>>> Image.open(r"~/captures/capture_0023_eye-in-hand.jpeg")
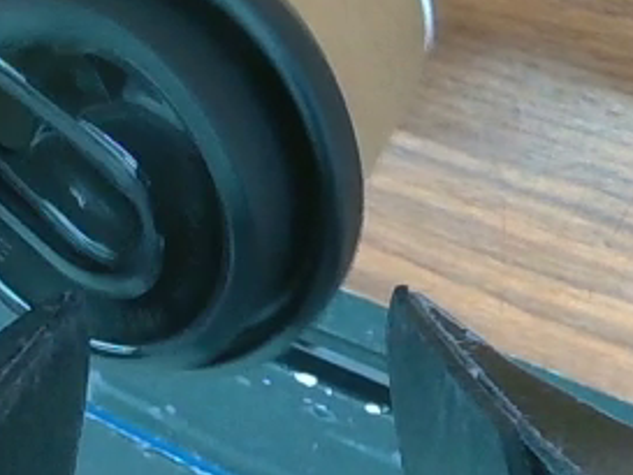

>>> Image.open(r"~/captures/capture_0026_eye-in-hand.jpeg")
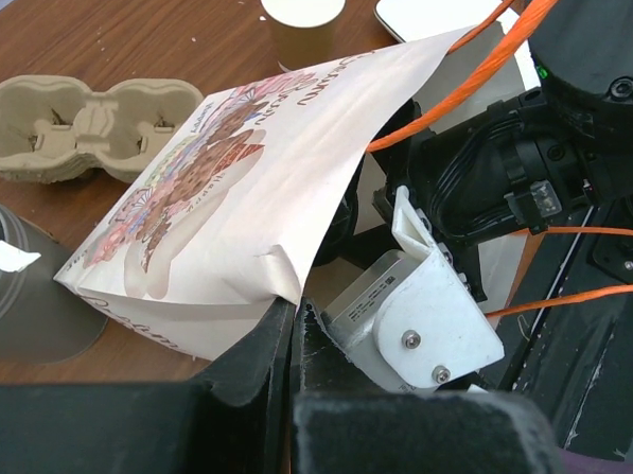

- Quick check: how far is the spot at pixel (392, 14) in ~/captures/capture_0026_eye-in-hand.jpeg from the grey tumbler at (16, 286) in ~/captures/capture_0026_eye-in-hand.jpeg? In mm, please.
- 490 millimeters.
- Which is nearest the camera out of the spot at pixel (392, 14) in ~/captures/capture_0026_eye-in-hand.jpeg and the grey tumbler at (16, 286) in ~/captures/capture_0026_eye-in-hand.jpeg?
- The grey tumbler at (16, 286) in ~/captures/capture_0026_eye-in-hand.jpeg.
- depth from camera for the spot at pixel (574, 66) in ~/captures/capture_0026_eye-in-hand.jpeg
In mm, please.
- 98 millimeters.
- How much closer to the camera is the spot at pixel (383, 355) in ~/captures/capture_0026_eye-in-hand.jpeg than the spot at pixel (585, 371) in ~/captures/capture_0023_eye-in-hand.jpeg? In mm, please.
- 133 millimeters.
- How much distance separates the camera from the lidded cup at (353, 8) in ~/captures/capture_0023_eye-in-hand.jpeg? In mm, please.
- 165 millimeters.
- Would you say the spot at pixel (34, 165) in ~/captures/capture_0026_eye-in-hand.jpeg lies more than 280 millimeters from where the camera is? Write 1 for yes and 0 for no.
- 1
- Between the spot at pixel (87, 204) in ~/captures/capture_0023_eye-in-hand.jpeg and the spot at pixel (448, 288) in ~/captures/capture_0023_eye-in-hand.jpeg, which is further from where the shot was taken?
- The spot at pixel (448, 288) in ~/captures/capture_0023_eye-in-hand.jpeg.
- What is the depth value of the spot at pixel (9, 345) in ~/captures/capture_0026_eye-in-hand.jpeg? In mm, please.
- 294 millimeters.
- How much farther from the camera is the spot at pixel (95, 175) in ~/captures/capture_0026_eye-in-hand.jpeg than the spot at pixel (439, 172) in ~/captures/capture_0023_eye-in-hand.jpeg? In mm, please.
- 201 millimeters.
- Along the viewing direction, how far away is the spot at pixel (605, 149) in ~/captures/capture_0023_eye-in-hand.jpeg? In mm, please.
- 225 millimeters.
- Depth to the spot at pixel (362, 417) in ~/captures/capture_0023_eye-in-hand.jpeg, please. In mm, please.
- 300 millimeters.
